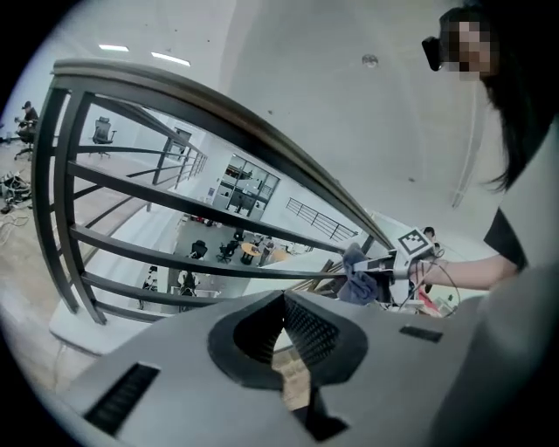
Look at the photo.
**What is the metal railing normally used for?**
It gives people something to hold and keeps them from falling over the edge.

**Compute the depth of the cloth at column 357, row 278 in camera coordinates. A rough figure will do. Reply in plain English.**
It's roughly 0.3 m from the lens.

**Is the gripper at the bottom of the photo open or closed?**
The gripper's jaws look closed, with their tips together.

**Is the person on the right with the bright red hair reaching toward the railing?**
The person's hair is dark, not red.

